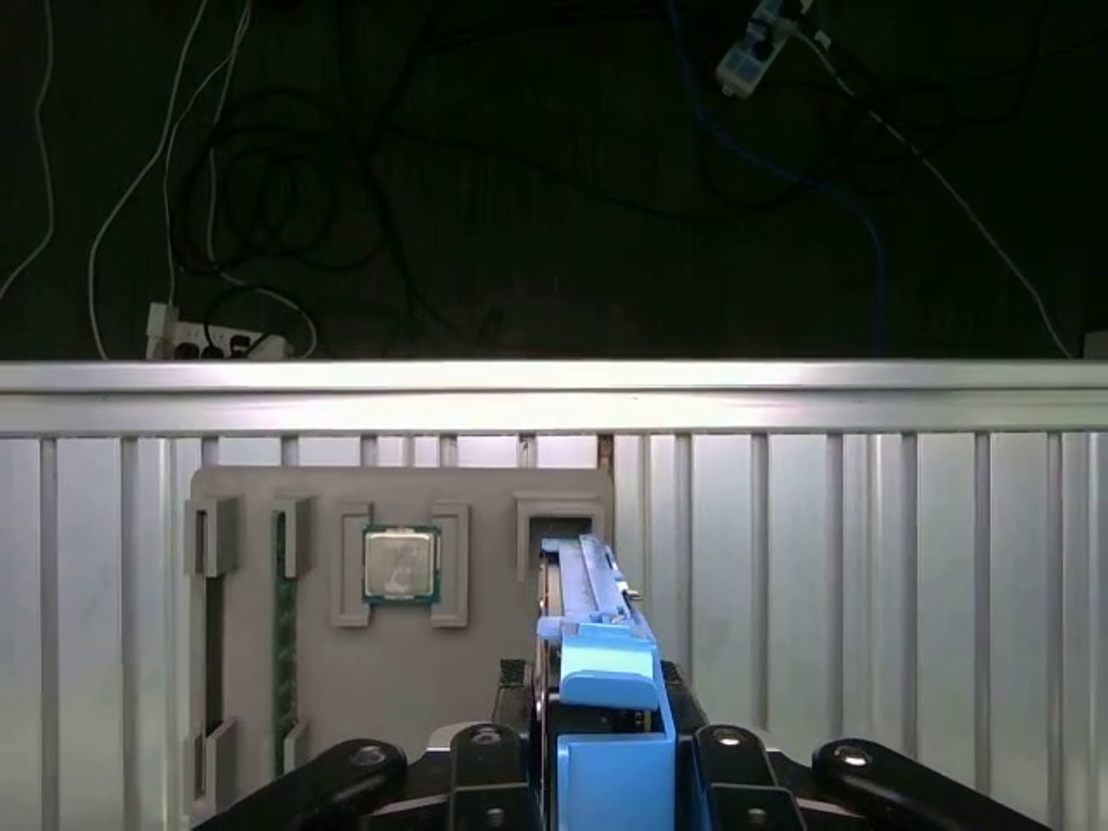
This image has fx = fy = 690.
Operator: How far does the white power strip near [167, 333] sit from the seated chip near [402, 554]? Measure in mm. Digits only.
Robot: 1015
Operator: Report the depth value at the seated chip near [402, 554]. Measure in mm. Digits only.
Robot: 323
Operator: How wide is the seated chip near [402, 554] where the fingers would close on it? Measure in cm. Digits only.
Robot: 3.5
